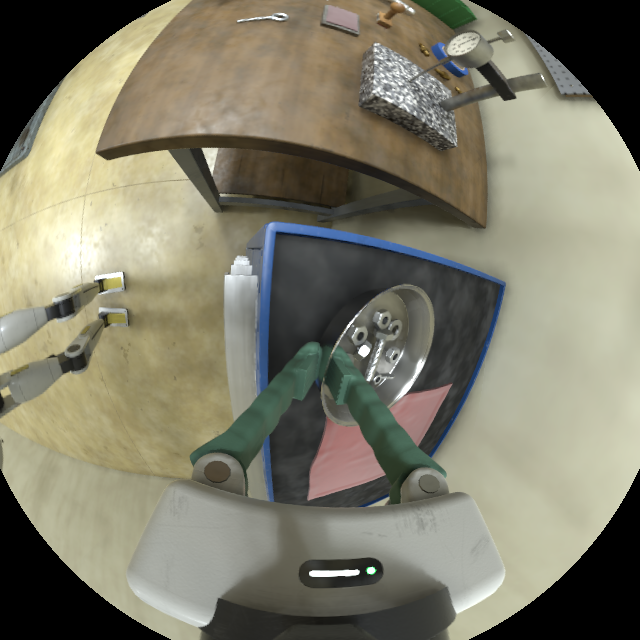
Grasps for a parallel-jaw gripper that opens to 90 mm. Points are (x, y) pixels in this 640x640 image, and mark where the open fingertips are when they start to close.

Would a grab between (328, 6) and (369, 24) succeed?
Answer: No

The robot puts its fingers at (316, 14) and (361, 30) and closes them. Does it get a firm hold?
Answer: Yes

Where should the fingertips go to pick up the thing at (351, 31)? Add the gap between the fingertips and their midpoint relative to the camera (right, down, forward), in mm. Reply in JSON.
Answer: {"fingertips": [[316, 14], [362, 29]], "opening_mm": 90, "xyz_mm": [35, -527, 86]}

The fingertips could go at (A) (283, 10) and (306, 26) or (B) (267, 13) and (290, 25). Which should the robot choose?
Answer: B

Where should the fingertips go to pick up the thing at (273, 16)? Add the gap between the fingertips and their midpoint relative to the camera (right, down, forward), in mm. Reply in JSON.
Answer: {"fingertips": [[266, 15], [288, 24]], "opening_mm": 50, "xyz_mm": [-67, -470, 69]}

